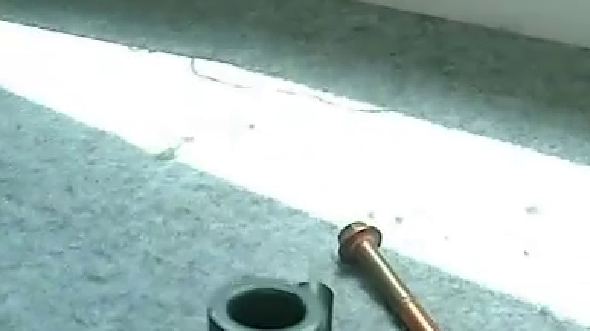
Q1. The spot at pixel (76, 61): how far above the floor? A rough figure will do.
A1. 0 centimeters

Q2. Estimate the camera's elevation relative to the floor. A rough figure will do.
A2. 21 centimeters

